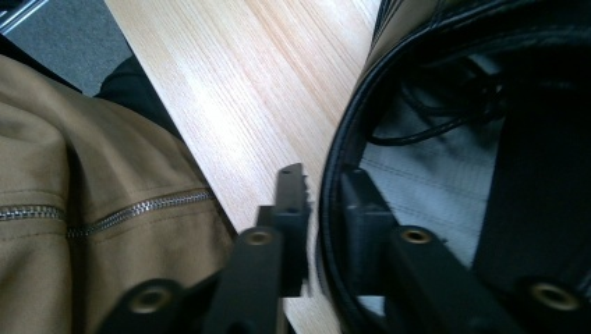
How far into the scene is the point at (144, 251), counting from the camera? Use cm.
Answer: 19.8 centimetres.
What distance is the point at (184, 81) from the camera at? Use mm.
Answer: 204 millimetres.
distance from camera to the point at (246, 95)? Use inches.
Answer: 7.6 inches.
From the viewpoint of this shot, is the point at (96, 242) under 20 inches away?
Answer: Yes.
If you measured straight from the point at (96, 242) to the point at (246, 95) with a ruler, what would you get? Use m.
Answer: 0.138 metres.
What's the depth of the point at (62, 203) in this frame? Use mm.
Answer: 176 millimetres.
